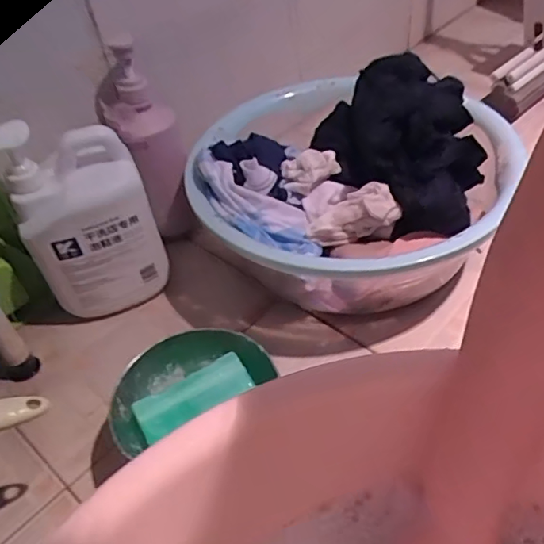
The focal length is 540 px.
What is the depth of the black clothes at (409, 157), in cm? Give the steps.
Endpoints: (400, 53), (400, 237)
Actual size ≈ 22.3 cm
Size in pixels = 237 - 53 = 184 px
Depth = focal length · actual size / size in pixels = 540 · 22.3 / 184 = 65.4 cm
